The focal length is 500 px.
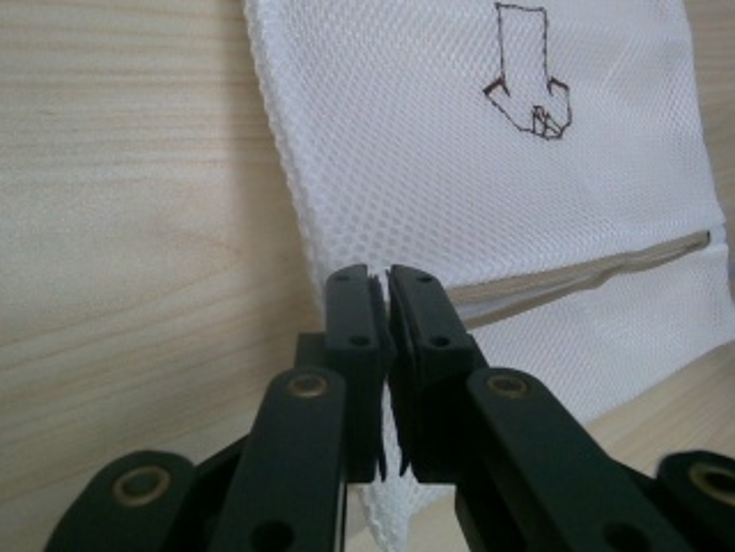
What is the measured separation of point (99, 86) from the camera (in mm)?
132

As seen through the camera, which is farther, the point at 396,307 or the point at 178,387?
the point at 178,387

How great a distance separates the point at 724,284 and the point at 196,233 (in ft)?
1.076

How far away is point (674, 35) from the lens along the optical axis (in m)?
0.303

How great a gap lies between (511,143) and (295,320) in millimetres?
127

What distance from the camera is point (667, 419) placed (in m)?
0.290

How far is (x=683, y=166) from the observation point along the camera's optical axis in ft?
1.006

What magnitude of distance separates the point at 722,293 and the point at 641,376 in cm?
10.3

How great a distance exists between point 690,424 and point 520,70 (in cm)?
22.9

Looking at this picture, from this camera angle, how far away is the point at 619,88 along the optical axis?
27.5 cm

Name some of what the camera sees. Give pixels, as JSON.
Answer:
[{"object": "mesh bag", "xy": [485, 173]}]

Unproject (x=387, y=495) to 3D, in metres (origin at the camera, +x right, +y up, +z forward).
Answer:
(0.006, -0.071, 0.162)

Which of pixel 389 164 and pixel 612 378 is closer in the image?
pixel 389 164

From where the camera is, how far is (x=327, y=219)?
161 millimetres

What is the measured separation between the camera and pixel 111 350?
0.428ft

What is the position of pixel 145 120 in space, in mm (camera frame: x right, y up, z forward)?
(-64, 45, 138)

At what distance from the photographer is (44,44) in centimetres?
12.6

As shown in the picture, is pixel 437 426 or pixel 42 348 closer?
pixel 437 426
